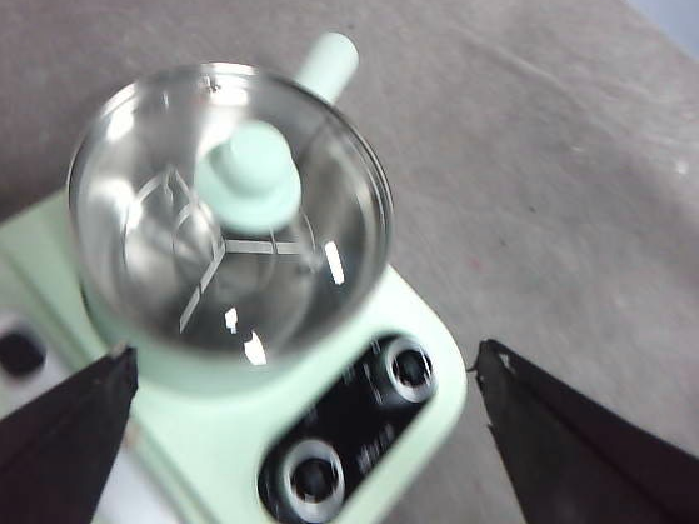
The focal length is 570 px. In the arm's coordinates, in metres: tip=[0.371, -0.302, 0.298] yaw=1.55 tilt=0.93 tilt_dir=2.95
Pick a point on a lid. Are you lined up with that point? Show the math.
Lid: at (230, 218)
Where the gripper would land if lowered straight down: (223, 490)
Gap right in the image: about -0.014 m
Gap up in the image: about 0.095 m
Image right, in the arm's axes = (cos(yaw), sin(yaw)) = (cos(1.55), sin(1.55)) = (0.021, 1.000)
Image up, in the arm's axes = (-sin(yaw), cos(yaw)) = (-1.000, 0.021)
Move = gap right * image right + gap up * image up = -0.014 * (0.021, 1.000) + 0.095 * (-1.000, 0.021) = (-0.095, -0.012) m
New position = tip + move = (0.371, -0.302) + (-0.095, -0.012) = (0.276, -0.314) m
Length of the move = sqrt((-0.095)^2 + (-0.012)^2) = 0.096 m
Lined up (within 0.02 m)? 0.096 >= 0.02, so no
